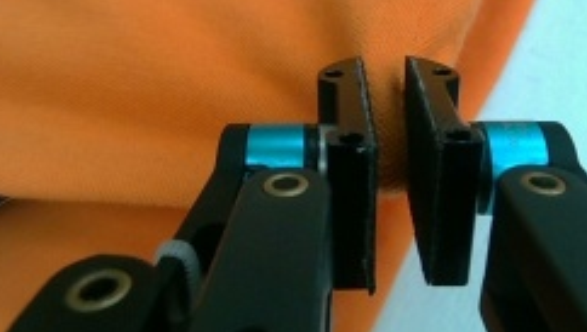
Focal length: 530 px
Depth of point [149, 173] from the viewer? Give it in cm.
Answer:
11.6
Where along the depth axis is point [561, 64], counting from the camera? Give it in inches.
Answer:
6.8
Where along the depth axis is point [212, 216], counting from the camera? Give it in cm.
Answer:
7.8
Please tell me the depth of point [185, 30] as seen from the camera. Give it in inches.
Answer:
4.9
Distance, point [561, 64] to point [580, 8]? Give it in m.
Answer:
0.027
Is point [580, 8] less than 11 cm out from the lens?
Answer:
No
